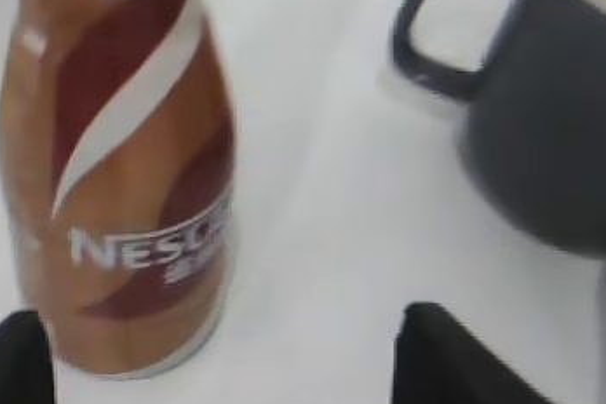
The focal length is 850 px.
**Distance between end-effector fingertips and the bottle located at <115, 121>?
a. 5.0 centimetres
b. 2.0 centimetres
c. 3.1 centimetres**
a.

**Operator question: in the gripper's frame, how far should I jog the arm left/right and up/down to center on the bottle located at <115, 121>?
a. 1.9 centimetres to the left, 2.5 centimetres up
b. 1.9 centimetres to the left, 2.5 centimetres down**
a.

